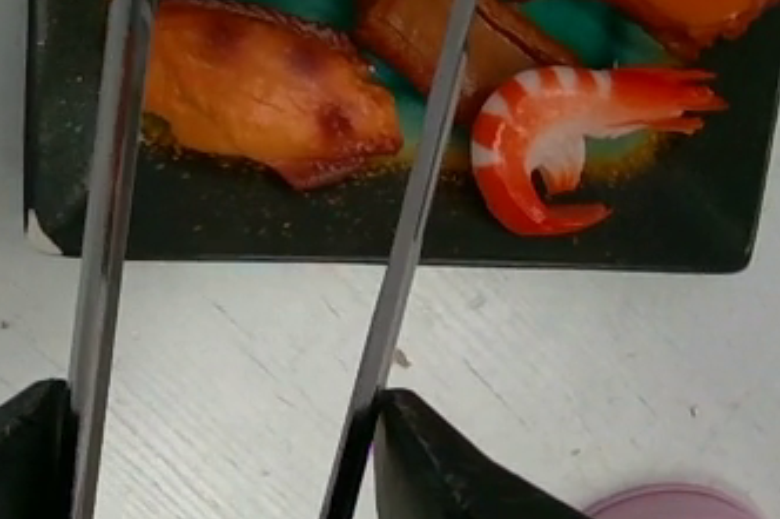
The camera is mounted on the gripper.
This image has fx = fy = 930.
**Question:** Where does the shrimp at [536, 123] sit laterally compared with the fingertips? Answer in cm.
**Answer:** Around 7.7 centimetres right.

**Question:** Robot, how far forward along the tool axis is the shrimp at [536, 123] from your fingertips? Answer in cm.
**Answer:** 10.5 centimetres or so.

